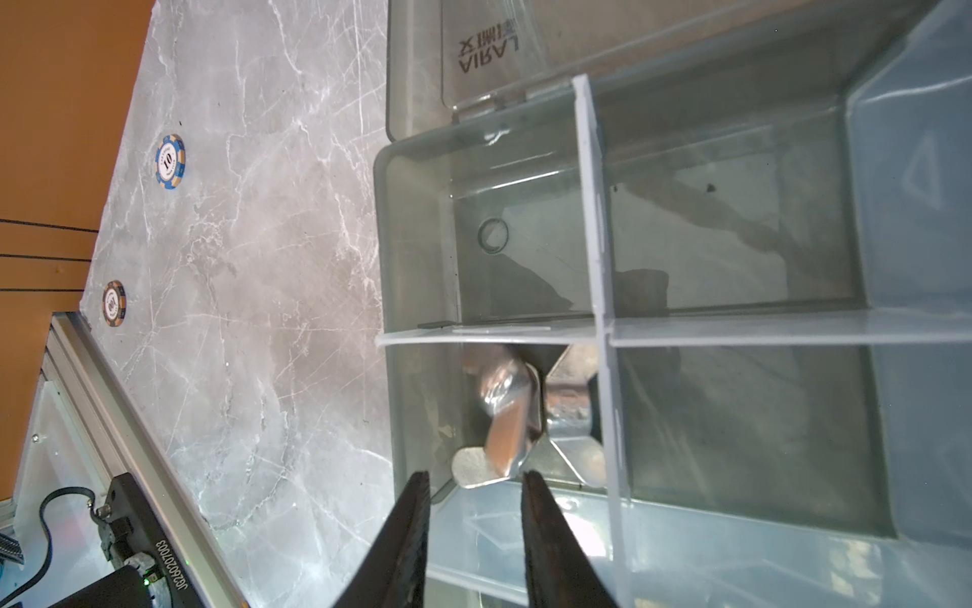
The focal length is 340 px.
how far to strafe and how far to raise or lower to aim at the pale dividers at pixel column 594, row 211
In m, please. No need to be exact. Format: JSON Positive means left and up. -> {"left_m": -0.03, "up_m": 0.07}
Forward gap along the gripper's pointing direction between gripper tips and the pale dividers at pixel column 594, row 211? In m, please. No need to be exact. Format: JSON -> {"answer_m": 0.02}
